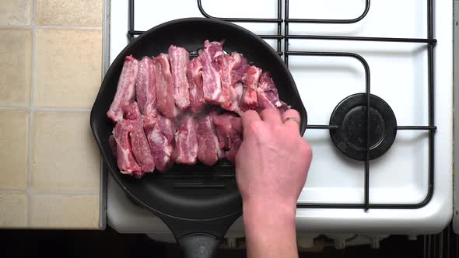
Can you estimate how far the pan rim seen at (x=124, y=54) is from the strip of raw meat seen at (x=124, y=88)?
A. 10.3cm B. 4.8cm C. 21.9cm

B. 4.8cm

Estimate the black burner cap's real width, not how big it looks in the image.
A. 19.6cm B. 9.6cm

B. 9.6cm

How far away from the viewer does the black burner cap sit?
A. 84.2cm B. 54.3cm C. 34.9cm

A. 84.2cm

